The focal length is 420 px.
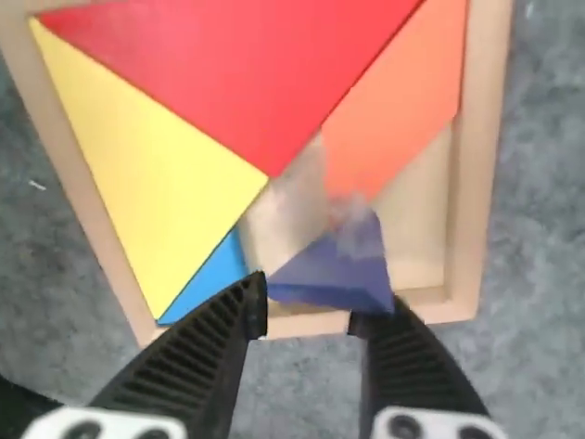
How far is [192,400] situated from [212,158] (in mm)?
69

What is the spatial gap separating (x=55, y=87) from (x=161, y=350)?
79mm

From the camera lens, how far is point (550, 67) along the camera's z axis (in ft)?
0.379

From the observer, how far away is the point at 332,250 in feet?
0.443

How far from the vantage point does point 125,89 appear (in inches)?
4.59

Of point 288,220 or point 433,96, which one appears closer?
point 433,96

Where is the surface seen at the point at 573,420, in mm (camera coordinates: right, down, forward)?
(131, 94, 196)

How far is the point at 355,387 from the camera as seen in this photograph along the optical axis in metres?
0.186

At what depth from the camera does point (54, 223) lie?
0.473ft

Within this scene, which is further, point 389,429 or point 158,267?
point 158,267

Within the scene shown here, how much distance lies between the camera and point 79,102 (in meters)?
0.119

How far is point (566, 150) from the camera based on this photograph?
128 mm

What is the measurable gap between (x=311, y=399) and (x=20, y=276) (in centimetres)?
13.0

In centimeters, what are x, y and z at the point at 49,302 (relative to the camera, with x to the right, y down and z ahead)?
(-9.4, 3.2, 16.3)

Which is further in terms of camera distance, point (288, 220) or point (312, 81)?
point (288, 220)

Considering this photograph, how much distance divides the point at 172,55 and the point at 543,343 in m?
0.172

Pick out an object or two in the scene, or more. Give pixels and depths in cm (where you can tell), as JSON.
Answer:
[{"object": "large yellow triangle", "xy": [151, 174], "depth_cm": 12.9}, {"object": "dark purple triangle", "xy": [333, 268]}, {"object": "square wooden tray", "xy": [476, 174], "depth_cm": 12.8}, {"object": "large red triangle", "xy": [245, 72], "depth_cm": 11.3}]

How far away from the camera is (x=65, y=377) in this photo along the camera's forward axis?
18.7 cm
